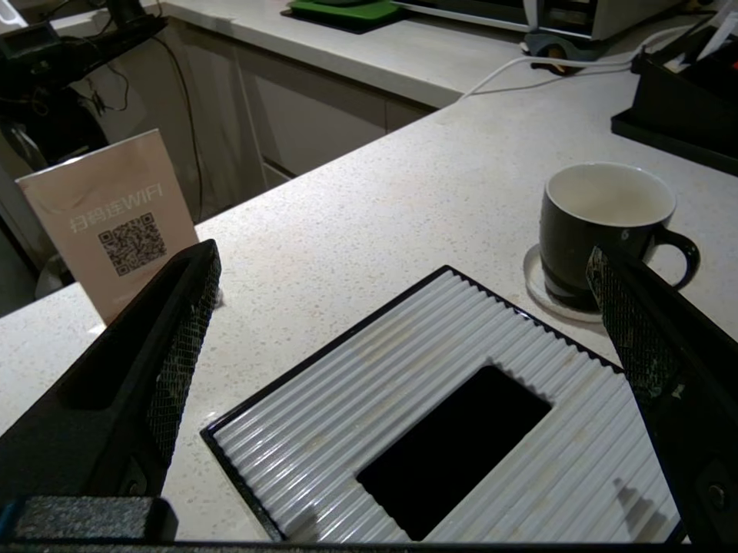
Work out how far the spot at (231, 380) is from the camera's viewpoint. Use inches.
15.5 in
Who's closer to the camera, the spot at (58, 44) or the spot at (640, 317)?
The spot at (640, 317)
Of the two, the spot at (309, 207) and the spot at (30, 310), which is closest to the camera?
The spot at (30, 310)
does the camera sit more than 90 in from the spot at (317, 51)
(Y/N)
N
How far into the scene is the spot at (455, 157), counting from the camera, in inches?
24.8 in
